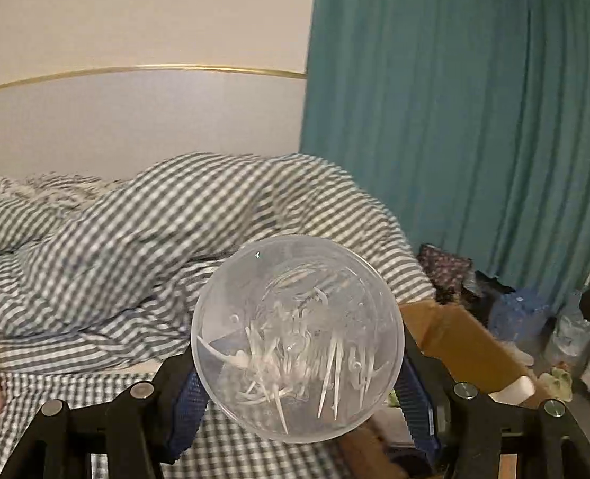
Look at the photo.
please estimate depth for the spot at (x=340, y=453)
38.6 cm

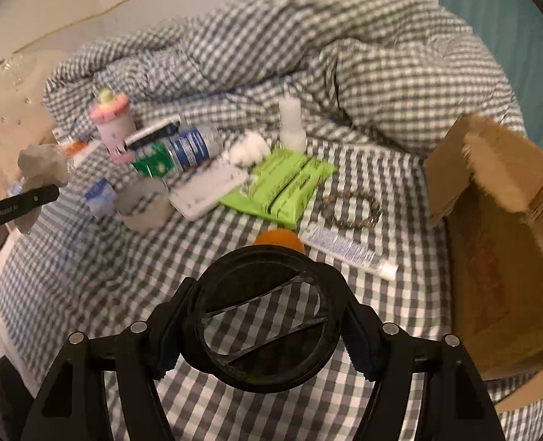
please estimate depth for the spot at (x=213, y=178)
31.4 cm

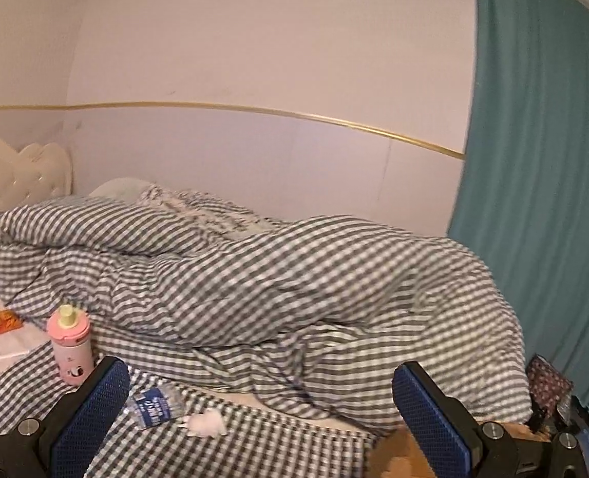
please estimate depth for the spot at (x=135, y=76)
130.4 cm

